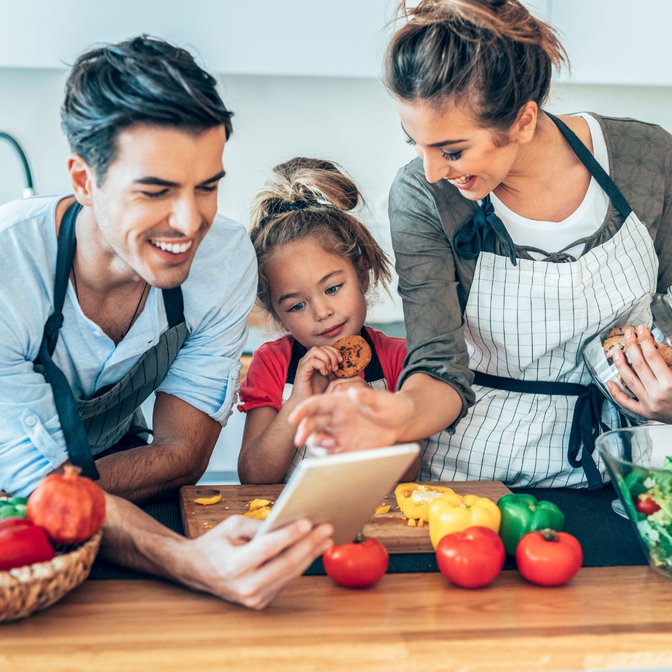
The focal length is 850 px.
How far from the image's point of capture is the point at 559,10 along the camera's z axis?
280 cm

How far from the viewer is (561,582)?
120cm

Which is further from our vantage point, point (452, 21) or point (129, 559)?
point (452, 21)

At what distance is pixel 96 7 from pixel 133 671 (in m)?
2.23

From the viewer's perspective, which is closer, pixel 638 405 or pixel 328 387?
pixel 638 405

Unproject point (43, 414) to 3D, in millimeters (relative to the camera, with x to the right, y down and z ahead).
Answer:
(-500, 133, 1448)

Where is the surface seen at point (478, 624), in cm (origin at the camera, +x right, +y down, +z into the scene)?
(18, 37, 109)

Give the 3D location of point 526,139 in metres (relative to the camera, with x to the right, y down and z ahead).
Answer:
(0.36, -0.37, 1.61)

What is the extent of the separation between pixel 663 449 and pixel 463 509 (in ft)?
1.23

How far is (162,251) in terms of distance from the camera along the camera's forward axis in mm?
1458

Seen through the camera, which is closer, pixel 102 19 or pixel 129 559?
pixel 129 559

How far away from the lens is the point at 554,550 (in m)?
1.19

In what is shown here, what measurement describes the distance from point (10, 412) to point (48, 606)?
0.44m

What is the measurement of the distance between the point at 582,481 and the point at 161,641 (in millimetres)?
995

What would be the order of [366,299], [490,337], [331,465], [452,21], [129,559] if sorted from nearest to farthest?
[331,465]
[129,559]
[452,21]
[490,337]
[366,299]

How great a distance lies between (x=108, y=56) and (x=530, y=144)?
828 millimetres

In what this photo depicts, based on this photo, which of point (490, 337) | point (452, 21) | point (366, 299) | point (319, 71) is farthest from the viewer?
point (319, 71)

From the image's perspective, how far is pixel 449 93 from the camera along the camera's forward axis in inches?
57.3

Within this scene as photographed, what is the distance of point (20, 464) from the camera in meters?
1.42

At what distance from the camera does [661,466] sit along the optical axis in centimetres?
139

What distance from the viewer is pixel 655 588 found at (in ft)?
4.00

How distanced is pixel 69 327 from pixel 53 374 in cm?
13

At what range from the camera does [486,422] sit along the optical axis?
1764 mm
